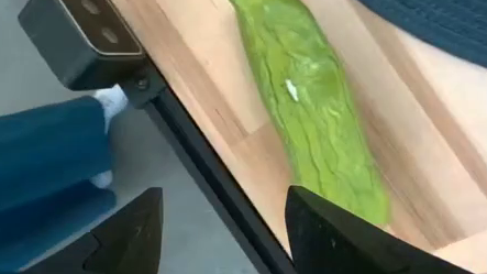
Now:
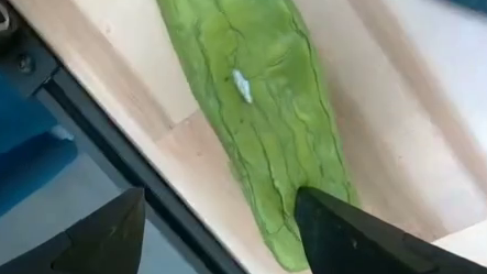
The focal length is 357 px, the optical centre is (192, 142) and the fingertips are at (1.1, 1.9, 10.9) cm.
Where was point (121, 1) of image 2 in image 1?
[218, 43]
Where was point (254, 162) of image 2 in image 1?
[299, 144]
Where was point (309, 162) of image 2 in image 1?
[339, 148]
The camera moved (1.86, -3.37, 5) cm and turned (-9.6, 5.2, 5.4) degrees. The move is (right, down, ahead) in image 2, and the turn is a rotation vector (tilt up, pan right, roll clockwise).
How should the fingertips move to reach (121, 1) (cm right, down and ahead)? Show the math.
Match in image 1: (218, 43)
Lens distortion: small
With the camera's turn undone = (218, 43) rotated by (9.6, -5.2, -5.4) degrees = (173, -26)
Parallax in x = 173 − 121 = 52 px
Pixels from centre = 173 − 192 = -19 px
Depth = (focal length × move right − pixels from centre × move ahead) / parallax = (357 × 1.86 − (-19) × 5) / 52 = (664.02 − (-95)) / 52 = 759.02 / 52 = 14.6 cm
Right of the camera = (x − centre x) × depth / focal length = (121 − 192) × 14.6 / 357 = -2.9 cm
Down from the camera = (y − centre y) × depth / focal length = (1 − 142) × 14.6 / 357 = -5.8 cm
From the fingertips = (right, down, depth) − fingertips = (-2.9, -5.8, 14.6) − (1.1, 1.9, 10.9) = (-4.0, -7.7, 3.7) cm
Is that point where the fingertips would close? no
